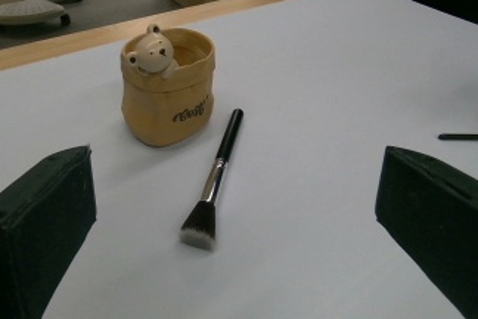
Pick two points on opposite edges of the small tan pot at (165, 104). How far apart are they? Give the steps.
True span: about 7.3 cm
Opposite edges: (124, 87), (211, 87)
Apparent span = 211 - 124 = 87 px
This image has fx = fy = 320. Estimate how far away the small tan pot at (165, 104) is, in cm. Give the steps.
Distance = focal length * true span / apparent span = 320 * 7.3 / 87 = 26.9 cm
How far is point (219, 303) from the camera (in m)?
0.196
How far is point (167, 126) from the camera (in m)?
0.270
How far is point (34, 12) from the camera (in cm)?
164.1
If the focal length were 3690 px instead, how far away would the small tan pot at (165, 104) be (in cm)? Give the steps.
Distance = focal length * true span / apparent span = 3690 * 7.3 / 87 = 309.6 cm
